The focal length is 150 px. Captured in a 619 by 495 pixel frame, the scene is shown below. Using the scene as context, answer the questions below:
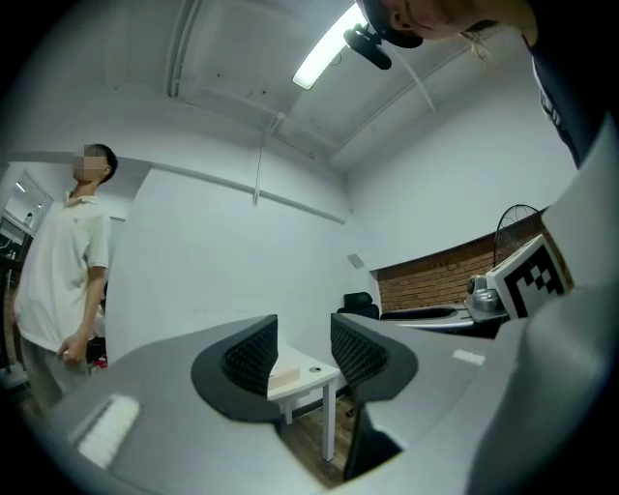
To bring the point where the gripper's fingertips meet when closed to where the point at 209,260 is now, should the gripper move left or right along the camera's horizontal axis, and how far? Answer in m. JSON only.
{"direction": "left", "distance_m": 0.709}

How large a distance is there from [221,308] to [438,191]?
2254 mm

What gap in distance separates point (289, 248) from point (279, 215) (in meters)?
0.360

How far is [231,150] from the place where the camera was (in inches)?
50.45

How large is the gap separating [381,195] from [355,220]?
0.506 meters

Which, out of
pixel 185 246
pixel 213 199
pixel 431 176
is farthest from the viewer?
pixel 431 176

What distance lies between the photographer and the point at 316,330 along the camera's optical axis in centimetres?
124.0

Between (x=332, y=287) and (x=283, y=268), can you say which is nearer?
(x=283, y=268)

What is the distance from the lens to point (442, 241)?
1131mm

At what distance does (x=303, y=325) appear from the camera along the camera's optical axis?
3.883 feet

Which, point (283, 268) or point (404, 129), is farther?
point (404, 129)

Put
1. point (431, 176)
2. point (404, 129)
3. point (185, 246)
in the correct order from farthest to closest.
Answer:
point (404, 129) > point (431, 176) > point (185, 246)

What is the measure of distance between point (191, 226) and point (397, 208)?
208.3cm

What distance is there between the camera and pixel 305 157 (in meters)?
1.927

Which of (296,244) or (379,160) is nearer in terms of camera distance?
(296,244)

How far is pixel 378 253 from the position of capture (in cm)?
167.6

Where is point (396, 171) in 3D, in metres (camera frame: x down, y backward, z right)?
(-0.965, -1.624, 1.169)

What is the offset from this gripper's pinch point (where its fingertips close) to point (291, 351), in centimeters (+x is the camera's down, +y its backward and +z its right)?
(71.7, -80.4, -11.8)

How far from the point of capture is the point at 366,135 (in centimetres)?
176.6

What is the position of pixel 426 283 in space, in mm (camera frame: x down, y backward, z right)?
(413, -1272, 1263)

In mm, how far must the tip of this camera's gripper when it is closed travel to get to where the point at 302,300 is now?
1239

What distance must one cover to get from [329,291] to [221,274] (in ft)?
3.375

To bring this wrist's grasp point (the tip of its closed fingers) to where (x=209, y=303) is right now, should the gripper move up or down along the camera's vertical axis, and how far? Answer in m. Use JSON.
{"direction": "down", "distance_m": 0.343}

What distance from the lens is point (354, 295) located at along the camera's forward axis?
1532 millimetres

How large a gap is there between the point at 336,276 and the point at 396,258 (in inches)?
28.22

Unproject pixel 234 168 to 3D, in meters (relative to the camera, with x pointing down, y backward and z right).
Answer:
(-0.741, -1.238, -0.700)

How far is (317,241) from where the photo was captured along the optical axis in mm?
1609
